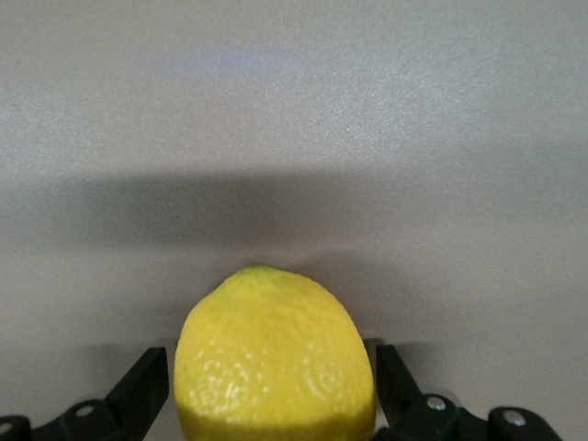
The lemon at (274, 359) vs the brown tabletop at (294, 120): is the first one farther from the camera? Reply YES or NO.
NO
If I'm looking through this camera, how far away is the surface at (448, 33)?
12.5 centimeters or so.
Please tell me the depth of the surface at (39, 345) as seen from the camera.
The camera is 15.2 centimeters from the surface at (39, 345).
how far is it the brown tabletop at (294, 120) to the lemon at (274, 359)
It comes to 8.3 centimeters.
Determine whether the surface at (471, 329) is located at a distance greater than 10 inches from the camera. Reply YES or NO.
NO
